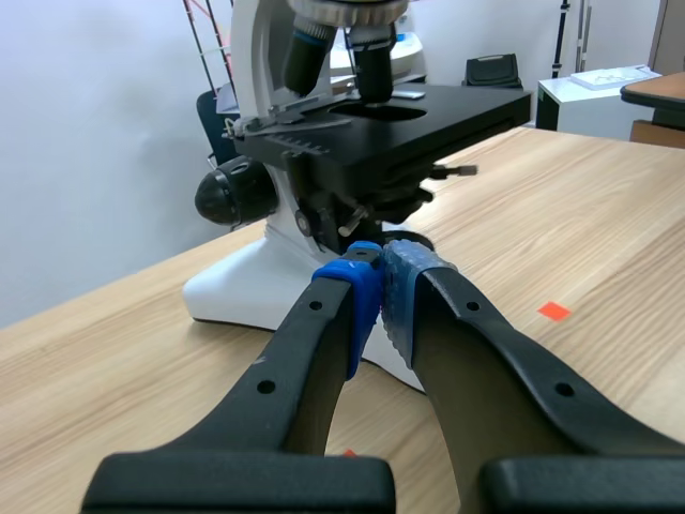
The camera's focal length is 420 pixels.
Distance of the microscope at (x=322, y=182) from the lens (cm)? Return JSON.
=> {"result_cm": 21.3}
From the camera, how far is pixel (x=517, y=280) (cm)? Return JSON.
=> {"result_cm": 39.9}
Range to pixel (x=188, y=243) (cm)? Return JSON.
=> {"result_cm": 145.8}
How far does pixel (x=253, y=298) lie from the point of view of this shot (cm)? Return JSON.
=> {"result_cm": 35.8}
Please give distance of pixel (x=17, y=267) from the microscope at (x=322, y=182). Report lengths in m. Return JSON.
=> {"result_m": 1.265}
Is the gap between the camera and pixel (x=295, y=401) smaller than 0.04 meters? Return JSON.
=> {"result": false}
